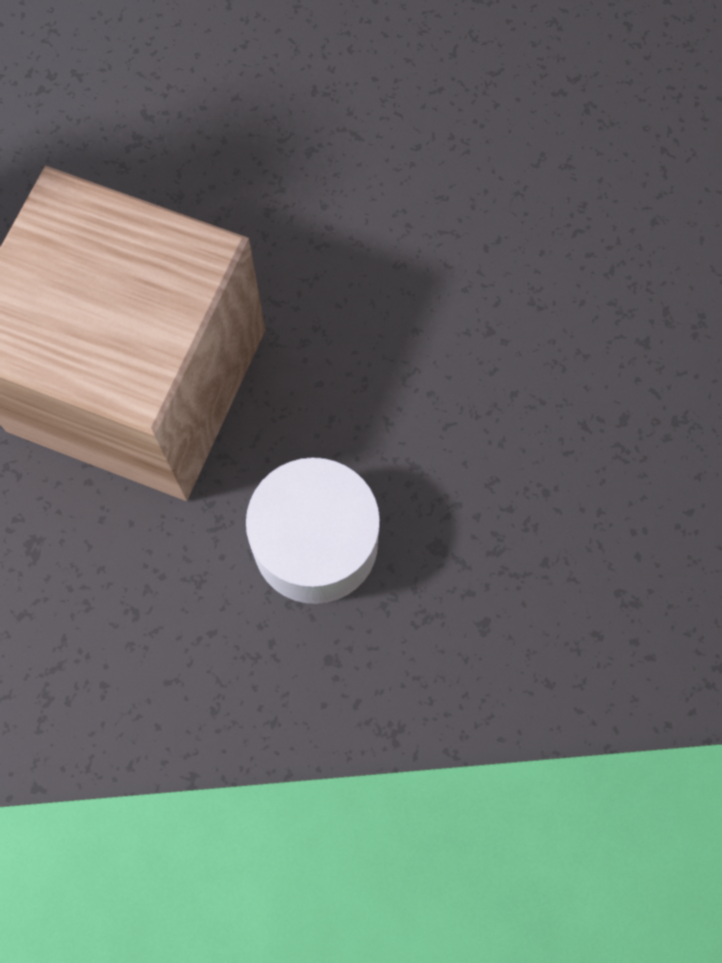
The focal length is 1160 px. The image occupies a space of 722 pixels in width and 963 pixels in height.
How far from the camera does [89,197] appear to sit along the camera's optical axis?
31.1cm

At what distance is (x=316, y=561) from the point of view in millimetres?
318

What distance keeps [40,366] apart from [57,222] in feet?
0.136

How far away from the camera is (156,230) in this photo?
1.011 feet

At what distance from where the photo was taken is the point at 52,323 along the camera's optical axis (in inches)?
11.81

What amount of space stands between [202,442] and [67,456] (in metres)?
0.045

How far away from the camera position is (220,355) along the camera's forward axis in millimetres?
324

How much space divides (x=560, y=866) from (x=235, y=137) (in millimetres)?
249

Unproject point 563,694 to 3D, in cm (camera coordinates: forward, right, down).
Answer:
(33.1, 5.8, 6.1)

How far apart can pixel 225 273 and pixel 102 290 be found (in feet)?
0.105

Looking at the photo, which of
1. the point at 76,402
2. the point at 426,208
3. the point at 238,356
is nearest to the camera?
the point at 76,402

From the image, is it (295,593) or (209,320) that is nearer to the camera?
(209,320)

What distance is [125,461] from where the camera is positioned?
0.329 meters

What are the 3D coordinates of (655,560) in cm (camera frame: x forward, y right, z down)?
(34.3, 8.7, 2.3)

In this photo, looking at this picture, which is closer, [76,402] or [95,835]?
[76,402]

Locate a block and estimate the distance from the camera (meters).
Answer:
[122,330], 0.299 meters

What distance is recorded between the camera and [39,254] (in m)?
0.306

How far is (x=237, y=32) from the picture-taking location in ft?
1.309
